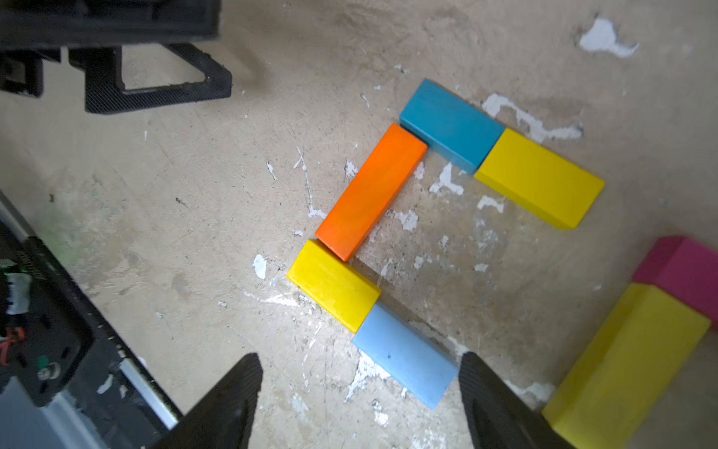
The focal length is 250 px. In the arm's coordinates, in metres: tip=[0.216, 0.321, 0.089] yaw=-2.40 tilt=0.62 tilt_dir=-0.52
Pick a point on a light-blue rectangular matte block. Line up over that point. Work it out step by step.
Light-blue rectangular matte block: at (404, 353)
Where the gripper would land: (380, 323)
Offset right in the picture ~ 0.015 m
Offset up in the picture ~ -0.016 m
Picture right, in the arm's axes = (cos(yaw), sin(yaw)) = (cos(-2.40), sin(-2.40)) = (-0.737, -0.675)
Picture up, in the arm's axes = (-sin(yaw), cos(yaw)) = (0.675, -0.737)
Move = offset right * picture right + offset up * picture up = 0.015 * (-0.737, -0.675) + (-0.016) * (0.675, -0.737) = (-0.022, 0.002) m
Target = tip + move = (0.216, 0.321) + (-0.022, 0.002) = (0.194, 0.323) m
Length of the move = sqrt((-0.022)**2 + 0.002**2) = 0.022 m
Lined up already (within 0.02 m)? 0.022 >= 0.02, so no
